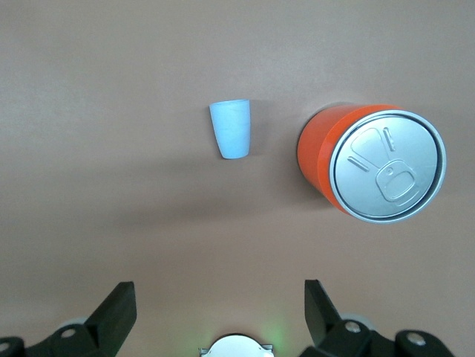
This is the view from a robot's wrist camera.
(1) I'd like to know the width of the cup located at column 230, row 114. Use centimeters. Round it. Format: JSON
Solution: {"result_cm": 7}
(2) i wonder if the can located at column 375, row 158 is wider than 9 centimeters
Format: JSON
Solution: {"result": true}
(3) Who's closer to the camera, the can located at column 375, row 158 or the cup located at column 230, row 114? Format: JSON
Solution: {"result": "can"}
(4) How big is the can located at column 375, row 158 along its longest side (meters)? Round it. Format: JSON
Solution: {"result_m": 0.24}
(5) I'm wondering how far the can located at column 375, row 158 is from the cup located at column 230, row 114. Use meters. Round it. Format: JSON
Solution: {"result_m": 0.25}
